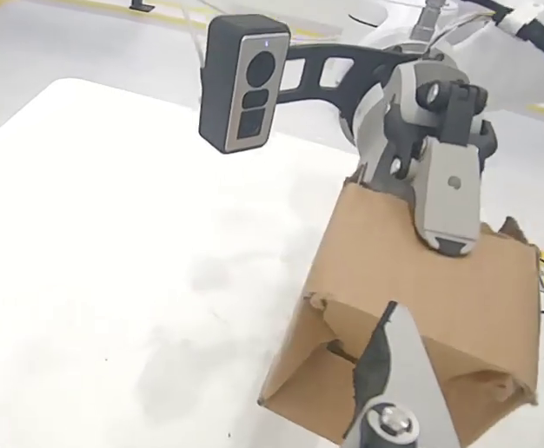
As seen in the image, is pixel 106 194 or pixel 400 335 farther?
pixel 106 194

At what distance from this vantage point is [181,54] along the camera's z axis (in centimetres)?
238.0

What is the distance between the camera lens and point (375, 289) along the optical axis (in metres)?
0.161

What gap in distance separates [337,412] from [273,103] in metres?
0.166

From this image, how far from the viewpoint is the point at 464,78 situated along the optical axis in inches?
9.44

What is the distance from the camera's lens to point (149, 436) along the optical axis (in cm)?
24.0

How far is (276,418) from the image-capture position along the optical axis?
28.2cm

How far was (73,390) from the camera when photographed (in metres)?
0.244

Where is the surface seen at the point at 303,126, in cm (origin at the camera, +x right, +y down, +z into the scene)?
(14.0, -46.1, 216.0)

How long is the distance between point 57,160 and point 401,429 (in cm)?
44.0

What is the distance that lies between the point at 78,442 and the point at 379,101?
26.7 centimetres

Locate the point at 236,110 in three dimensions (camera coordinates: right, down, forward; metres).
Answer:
(-0.020, -0.061, 0.239)

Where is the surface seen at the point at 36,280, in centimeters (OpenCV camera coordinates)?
(-18.5, 4.3, 29.9)

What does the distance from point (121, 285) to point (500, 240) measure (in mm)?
254

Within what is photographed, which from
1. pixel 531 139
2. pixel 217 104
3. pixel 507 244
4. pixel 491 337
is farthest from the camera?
pixel 531 139

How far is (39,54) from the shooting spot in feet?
6.546

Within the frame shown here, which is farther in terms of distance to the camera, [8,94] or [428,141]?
[8,94]

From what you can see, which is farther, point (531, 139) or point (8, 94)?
point (531, 139)

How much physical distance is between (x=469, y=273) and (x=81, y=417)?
0.224m

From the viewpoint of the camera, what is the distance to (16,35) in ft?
6.925

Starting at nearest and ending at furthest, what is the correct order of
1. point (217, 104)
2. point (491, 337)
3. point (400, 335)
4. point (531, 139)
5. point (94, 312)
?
point (400, 335) < point (491, 337) < point (217, 104) < point (94, 312) < point (531, 139)

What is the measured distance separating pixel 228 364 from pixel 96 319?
4.18 inches

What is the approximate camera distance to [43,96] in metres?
0.514
